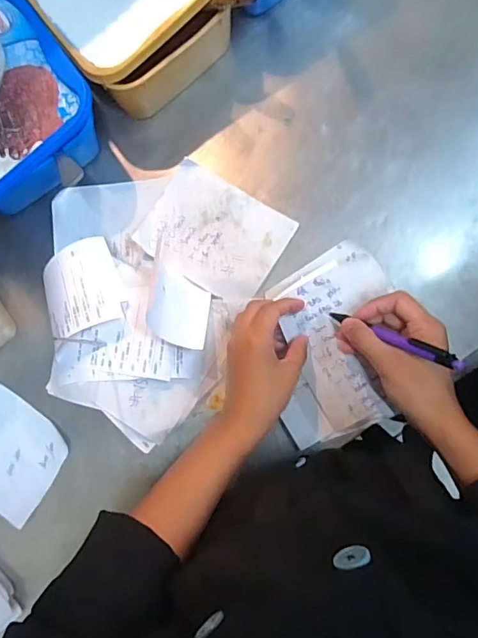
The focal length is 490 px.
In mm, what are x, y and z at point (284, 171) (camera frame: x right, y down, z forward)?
(46, -153, 515)

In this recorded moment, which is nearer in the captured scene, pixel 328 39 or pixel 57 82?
pixel 57 82

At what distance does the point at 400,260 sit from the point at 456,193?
88mm

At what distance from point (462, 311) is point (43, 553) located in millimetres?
473

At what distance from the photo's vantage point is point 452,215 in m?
0.498

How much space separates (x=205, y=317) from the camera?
0.477 m

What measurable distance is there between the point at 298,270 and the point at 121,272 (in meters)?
0.175

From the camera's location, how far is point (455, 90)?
0.513 meters

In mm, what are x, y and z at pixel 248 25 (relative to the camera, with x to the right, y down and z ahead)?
(9, -316, 533)

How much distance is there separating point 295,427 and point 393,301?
0.483 feet

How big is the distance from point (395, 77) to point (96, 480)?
510 millimetres

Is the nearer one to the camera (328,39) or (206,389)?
(206,389)

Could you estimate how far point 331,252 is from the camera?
495mm

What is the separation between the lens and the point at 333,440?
46.8 centimetres

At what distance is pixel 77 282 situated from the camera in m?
0.451

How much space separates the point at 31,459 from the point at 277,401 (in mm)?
265

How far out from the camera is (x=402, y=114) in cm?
51.3

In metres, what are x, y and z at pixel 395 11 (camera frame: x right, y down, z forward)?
(0.163, -0.321, 0.532)

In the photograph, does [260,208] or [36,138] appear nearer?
[36,138]

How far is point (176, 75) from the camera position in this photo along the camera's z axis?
0.514m

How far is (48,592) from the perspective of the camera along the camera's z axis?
306mm
